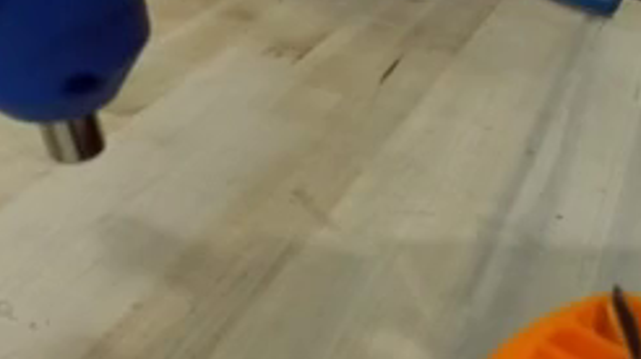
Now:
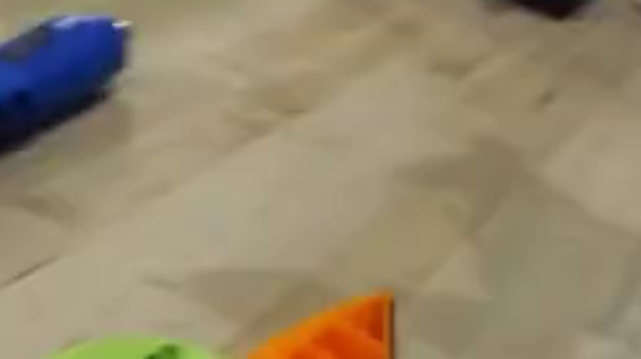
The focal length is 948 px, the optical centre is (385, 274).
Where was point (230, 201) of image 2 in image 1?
[65, 214]
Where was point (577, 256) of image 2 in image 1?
[432, 227]
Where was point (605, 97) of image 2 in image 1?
[448, 63]
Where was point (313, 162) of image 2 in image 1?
[153, 162]
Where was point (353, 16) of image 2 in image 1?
[182, 5]
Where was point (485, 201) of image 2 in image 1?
[336, 182]
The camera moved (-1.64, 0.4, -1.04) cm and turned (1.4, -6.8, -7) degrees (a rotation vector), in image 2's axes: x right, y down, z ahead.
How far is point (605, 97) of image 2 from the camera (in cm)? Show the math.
Same point in image 1: (448, 63)
Lens distortion: small
With the camera's turn undone = (448, 63) rotated by (-1.4, 6.8, 7) degrees = (586, 100)
Shift in x = 586 - 605 = -19 px
Pixels from centre = 586 - 385 = 201 px
Depth = (focal length × move right - pixels from centre × move ahead) / shift = (948 × (-1.64) - 201 × (-1.04)) / (-19) = (-1554.72 - (-209.04)) / (-19) = -1345.68 / (-19) = 70.8 cm
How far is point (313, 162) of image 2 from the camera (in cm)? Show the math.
Same point in image 1: (153, 162)
Lens distortion: small
With the camera's turn undone = (153, 162) rotated by (-1.4, 6.8, 7) degrees = (283, 167)
Shift in x = 283 - 313 = -30 px
Pixels from centre = 283 - 385 = -102 px
Depth = (focal length × move right - pixels from centre × move ahead) / shift = (948 × (-1.64) - (-102) × (-1.04)) / (-30) = (-1554.72 - 106.08) / (-30) = -1660.8 / (-30) = 55.4 cm
